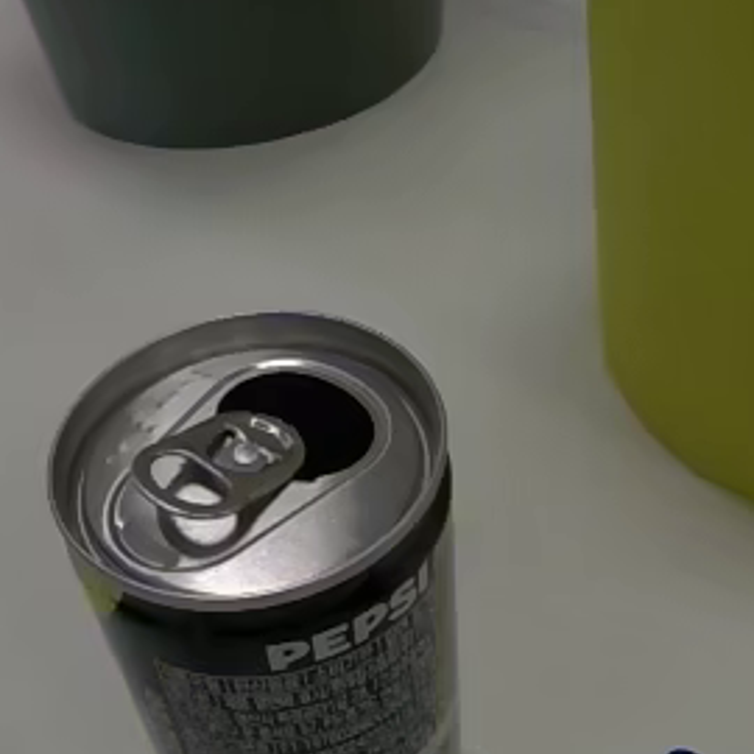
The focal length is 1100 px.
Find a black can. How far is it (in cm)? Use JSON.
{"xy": [283, 629], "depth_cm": 12.8}
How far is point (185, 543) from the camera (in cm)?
13.2
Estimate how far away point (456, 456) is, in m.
0.276
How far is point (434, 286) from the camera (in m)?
0.325
